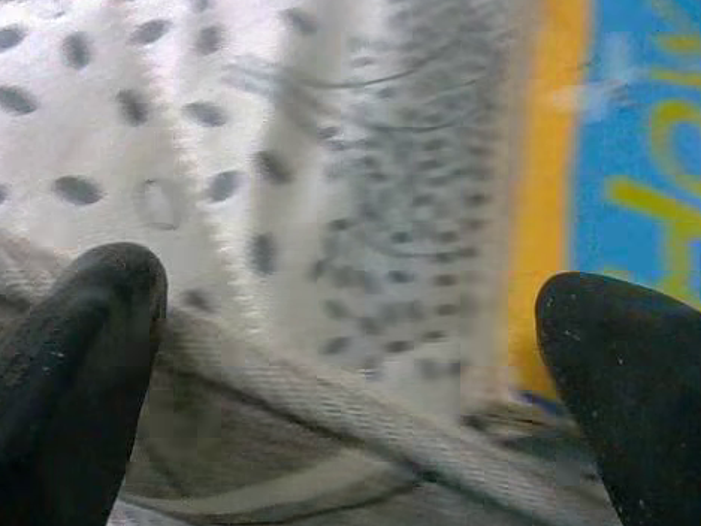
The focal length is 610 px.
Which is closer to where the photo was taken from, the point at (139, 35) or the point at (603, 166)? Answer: The closer one is the point at (139, 35).
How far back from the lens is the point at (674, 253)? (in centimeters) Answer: Depth: 14.3 centimetres.
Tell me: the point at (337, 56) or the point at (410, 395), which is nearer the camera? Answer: That's the point at (410, 395).
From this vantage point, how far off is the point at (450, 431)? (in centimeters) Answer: Maybe 11.5 centimetres.
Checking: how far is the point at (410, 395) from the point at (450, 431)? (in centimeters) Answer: About 1.0 centimetres apart.
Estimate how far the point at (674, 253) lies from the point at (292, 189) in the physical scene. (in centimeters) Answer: Close to 9.0 centimetres.
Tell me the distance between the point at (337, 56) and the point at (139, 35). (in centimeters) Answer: Best guess: 4.4 centimetres.
